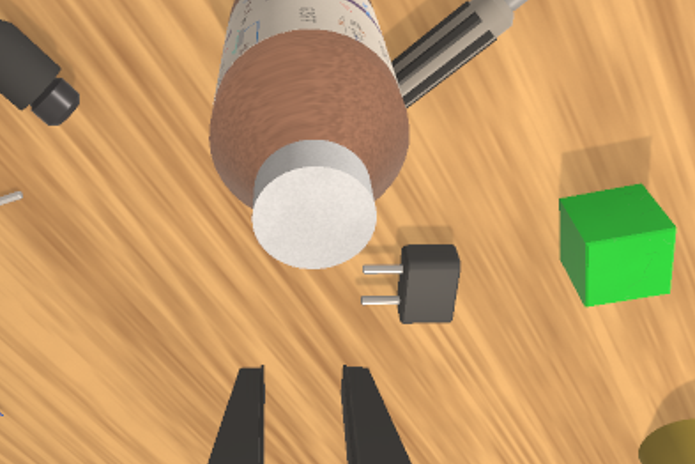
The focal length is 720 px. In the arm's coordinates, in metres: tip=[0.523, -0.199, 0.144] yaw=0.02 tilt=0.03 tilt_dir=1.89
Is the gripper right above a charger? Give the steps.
Charger: at (421, 284)
Where the gripper would land: (297, 195)
Gap right in the image ≈ 0.062 m
Gap up in the image ≈ -0.119 m
Image right, in the arm's axes = (cos(yaw), sin(yaw)) = (cos(0.02), sin(0.02)) = (1.000, 0.020)
Image up, in the arm's axes = (-sin(yaw), cos(yaw)) = (-0.020, 1.000)
Move = gap right × image right + gap up × image up = 0.062 × (1.000, 0.020) + (-0.119) × (-0.020, 1.000) = (0.064, -0.118) m
Target = tip + move = (0.523, -0.199) + (0.064, -0.118) = (0.587, -0.317) m
Distance to move = √(0.064² + (-0.118)²) = 0.134 m
Lined up (within 0.02 m)? 0.134 ≥ 0.02, so no
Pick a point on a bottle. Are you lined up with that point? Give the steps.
Bottle: at (308, 112)
Where the gripper would land: (297, 195)
Gap right in the image ≈ 0.003 m
Gap up in the image ≈ 0.011 m
Image right, in the arm's axes = (cos(yaw), sin(yaw)) = (cos(0.02), sin(0.02)) = (1.000, 0.020)
Image up, in the arm's axes = (-sin(yaw), cos(yaw)) = (-0.020, 1.000)
Move = gap right × image right + gap up × image up = 0.003 × (1.000, 0.020) + 0.011 × (-0.020, 1.000) = (0.003, 0.011) m
Target = tip + move = (0.523, -0.199) + (0.003, 0.011) = (0.526, -0.188) m
Distance to move = √(0.003² + 0.011²) = 0.011 m
Lined up (within 0.02 m)? 0.011 < 0.02, so yes
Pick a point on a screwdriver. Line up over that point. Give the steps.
Screwdriver: at (494, 11)
Where the gripper would land: (297, 195)
Gap right in the image ≈ 0.073 m
Gap up in the image ≈ 0.007 m
Image right, in the arm's axes = (cos(yaw), sin(yaw)) = (cos(0.02), sin(0.02)) = (1.000, 0.020)
Image up, in the arm's axes = (-sin(yaw), cos(yaw)) = (-0.020, 1.000)
Move = gap right × image right + gap up × image up = 0.073 × (1.000, 0.020) + 0.007 × (-0.020, 1.000) = (0.073, 0.008) m
Target = tip + move = (0.523, -0.199) + (0.073, 0.008) = (0.596, -0.191) m
Distance to move = √(0.073² + 0.008²) = 0.073 m
Lined up before moving (within 0.02 m)? 0.073 ≥ 0.02, so no
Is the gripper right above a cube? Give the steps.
Cube: at (616, 245)
Where the gripper would land: (297, 195)
Gap right in the image ≈ 0.134 m
Gap up in the image ≈ -0.083 m
Image right, in the arm's axes = (cos(yaw), sin(yaw)) = (cos(0.02), sin(0.02)) = (1.000, 0.020)
Image up, in the arm's axes = (-sin(yaw), cos(yaw)) = (-0.020, 1.000)
Move = gap right × image right + gap up × image up = 0.134 × (1.000, 0.020) + (-0.083) × (-0.020, 1.000) = (0.136, -0.080) m
Target = tip + move = (0.523, -0.199) + (0.136, -0.080) = (0.659, -0.279) m
Distance to move = √(0.136² + (-0.080)²) = 0.158 m
Lined up (within 0.02 m)? 0.158 ≥ 0.02, so no
